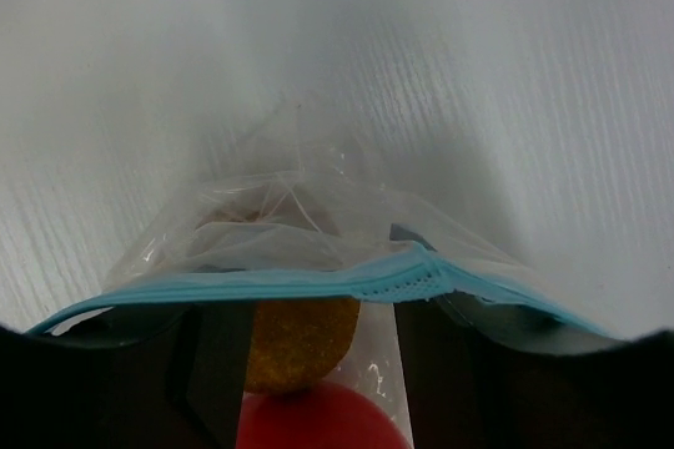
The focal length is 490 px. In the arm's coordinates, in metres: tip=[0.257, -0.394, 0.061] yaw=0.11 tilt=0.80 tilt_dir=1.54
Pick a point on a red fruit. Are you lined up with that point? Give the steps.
Red fruit: at (326, 428)
Spot straight below the gripper: (309, 214)
Error right in the picture: about 0.001 m
Error up in the picture: about -0.064 m
Picture right, in the arm's axes = (cos(yaw), sin(yaw)) = (cos(0.11), sin(0.11)) = (0.994, 0.110)
Picture up, in the arm's axes = (-sin(yaw), cos(yaw)) = (-0.110, 0.994)
Move = error right * picture right + error up * picture up = 0.001 * (0.994, 0.110) + (-0.064) * (-0.110, 0.994) = (0.008, -0.064) m
New position = tip + move = (0.257, -0.394) + (0.008, -0.064) = (0.265, -0.458) m
Length of the move = sqrt(0.008^2 + (-0.064)^2) = 0.064 m
Lined up (within 0.02 m)? 0.064 >= 0.02, so no
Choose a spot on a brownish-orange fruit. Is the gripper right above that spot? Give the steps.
Brownish-orange fruit: at (301, 336)
Spot straight below the gripper: (309, 214)
Error right in the picture: about -0.007 m
Error up in the picture: about -0.035 m
Picture right, in the arm's axes = (cos(yaw), sin(yaw)) = (cos(0.11), sin(0.11)) = (0.994, 0.110)
Picture up, in the arm's axes = (-sin(yaw), cos(yaw)) = (-0.110, 0.994)
Move = error right * picture right + error up * picture up = -0.007 * (0.994, 0.110) + (-0.035) * (-0.110, 0.994) = (-0.003, -0.036) m
New position = tip + move = (0.257, -0.394) + (-0.003, -0.036) = (0.254, -0.430) m
Length of the move = sqrt((-0.003)^2 + (-0.036)^2) = 0.036 m
Lined up (within 0.02 m)? 0.036 >= 0.02, so no
